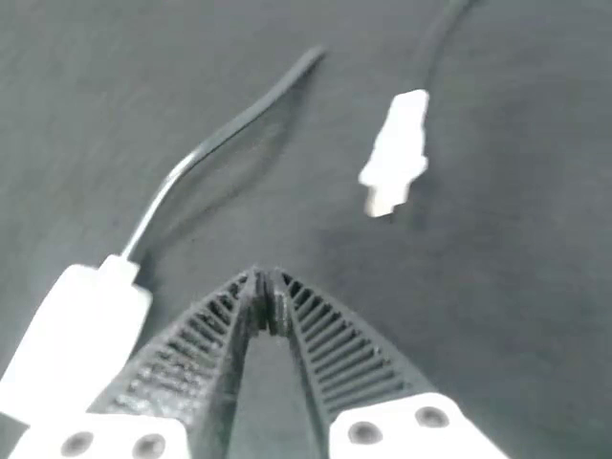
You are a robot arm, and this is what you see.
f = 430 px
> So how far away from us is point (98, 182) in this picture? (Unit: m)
About 0.18 m.
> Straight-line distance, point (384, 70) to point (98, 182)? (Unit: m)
The distance is about 0.13 m.
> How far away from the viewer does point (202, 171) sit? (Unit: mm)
Its depth is about 179 mm.
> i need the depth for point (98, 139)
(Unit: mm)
Estimated at 183 mm.
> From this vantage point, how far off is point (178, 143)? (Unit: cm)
18 cm or so.
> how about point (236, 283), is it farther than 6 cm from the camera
yes
